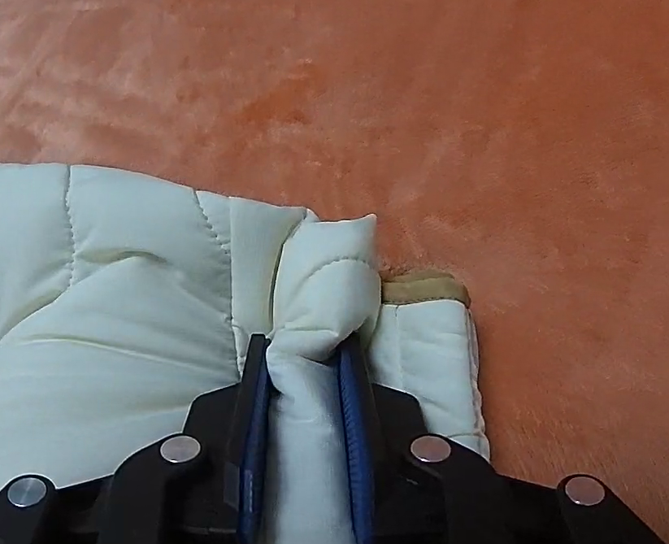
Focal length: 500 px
In terms of distance to the camera, between the spot at pixel (111, 109) and the spot at pixel (140, 415) the larger belongs to the spot at pixel (111, 109).
The spot at pixel (51, 390) has a depth from the camera of 10 cm.
Relative to the camera, the garment at pixel (108, 288) sits at a depth of 11 cm.
The front-to-back separation from the spot at pixel (614, 116) back to the spot at pixel (568, 0) is 2 cm.
